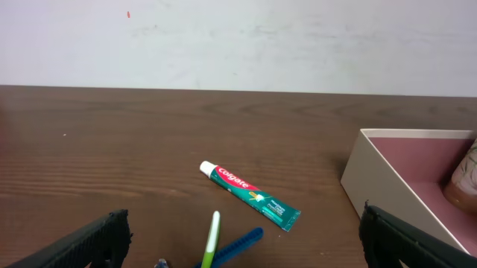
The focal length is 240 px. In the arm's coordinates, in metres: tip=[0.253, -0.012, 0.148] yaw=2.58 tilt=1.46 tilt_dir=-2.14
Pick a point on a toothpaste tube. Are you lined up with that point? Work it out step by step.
Toothpaste tube: pixel (270, 207)
Spot straight below the gripper: below the image
Error right in the image ≈ 0.048 m
Error up in the image ≈ 0.136 m
Image right, in the arm's axes = (cos(yaw), sin(yaw)) = (cos(2.58), sin(2.58)) = (-0.846, 0.533)
Image up, in the arm's axes = (-sin(yaw), cos(yaw)) = (-0.533, -0.846)
Move = error right × image right + error up × image up = 0.048 × (-0.846, 0.533) + 0.136 × (-0.533, -0.846) = (-0.113, -0.089) m
New position = tip + move = (0.253, -0.012) + (-0.113, -0.089) = (0.140, -0.101) m
Length of the move = √((-0.113)² + (-0.089)²) = 0.144 m
Lined up (within 0.02 m)? 0.144 ≥ 0.02, so no
